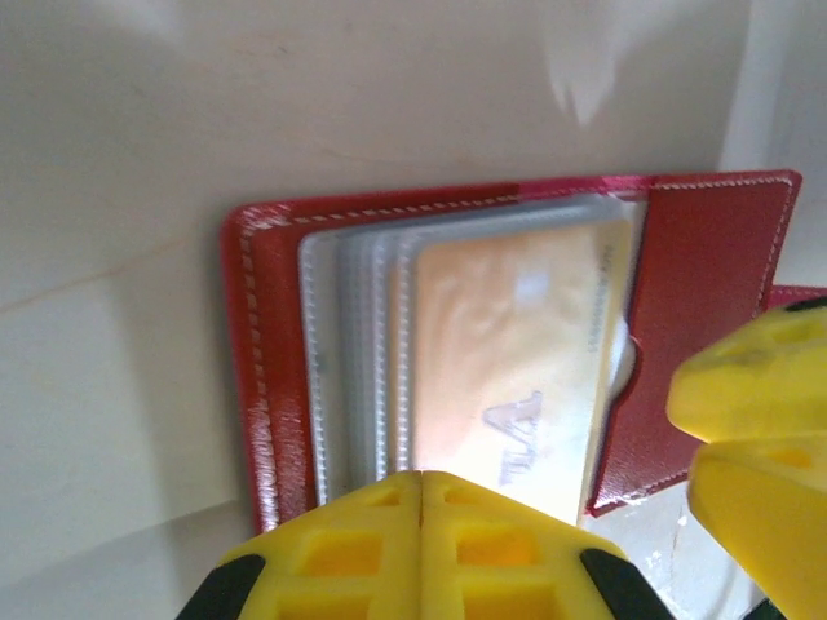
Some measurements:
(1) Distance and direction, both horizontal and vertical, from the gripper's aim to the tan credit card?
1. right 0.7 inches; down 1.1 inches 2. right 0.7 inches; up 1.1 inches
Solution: 2.
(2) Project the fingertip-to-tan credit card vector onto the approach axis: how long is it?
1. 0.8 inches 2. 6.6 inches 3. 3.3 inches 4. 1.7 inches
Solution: 1.
